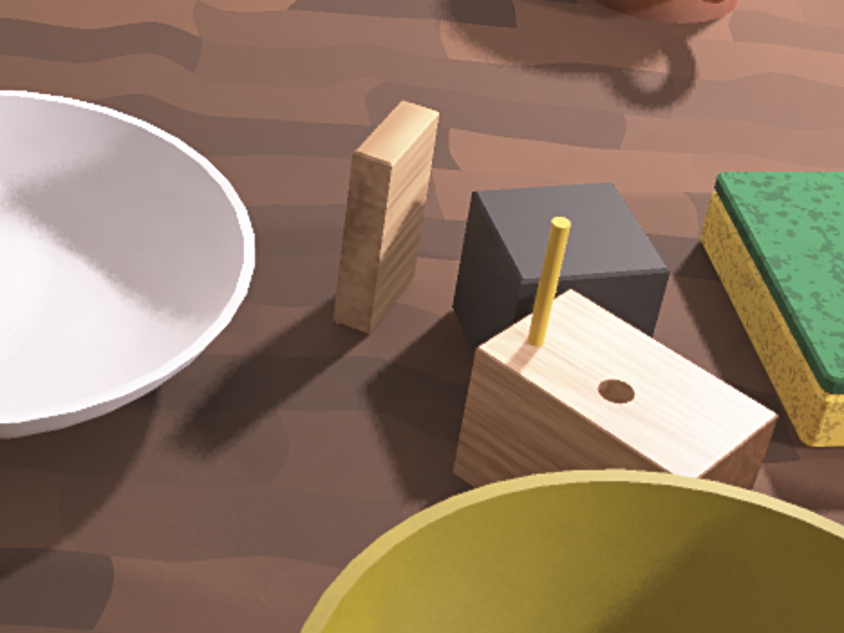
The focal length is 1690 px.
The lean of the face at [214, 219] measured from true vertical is 34 degrees.
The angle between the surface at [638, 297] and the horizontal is 90 degrees.
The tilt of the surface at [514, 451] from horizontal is 90 degrees.
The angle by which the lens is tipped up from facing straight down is 52 degrees.
